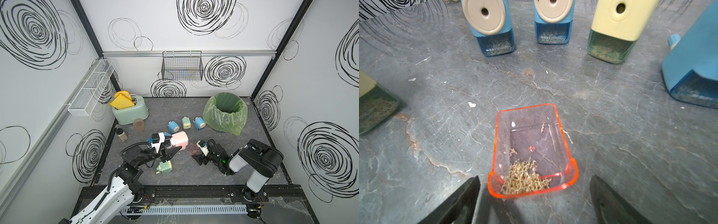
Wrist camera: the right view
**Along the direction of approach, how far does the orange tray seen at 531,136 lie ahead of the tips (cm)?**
3.9 cm along the approach axis.

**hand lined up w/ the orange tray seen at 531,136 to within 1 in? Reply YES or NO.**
YES.

